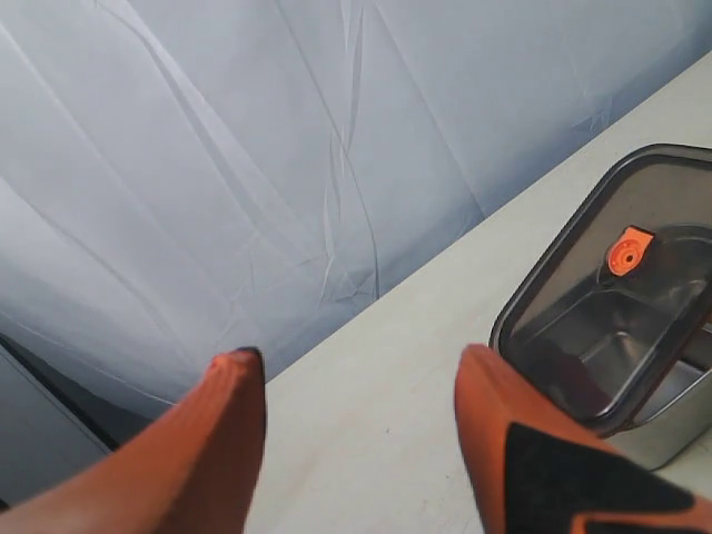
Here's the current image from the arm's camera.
- I'm wondering how far pixel (423, 100) is from pixel (435, 355). Measure in millimeters.
= 390
- please estimate depth for pixel (490, 145)
Measure in millimeters.
= 874
- checking depth order, pixel (423, 100) or pixel (435, 355) nearer the camera?
= pixel (435, 355)
- Estimate how far from the lens pixel (450, 265) is. Measure in millimeters.
= 782
- Estimate depth: pixel (342, 238). Measure in millimeters.
= 833
- Kindly provide the distance between pixel (562, 198) and pixel (482, 131). Measure in millimeters.
= 170
- camera to pixel (562, 198) distance pls
Measure in millimeters.
= 775
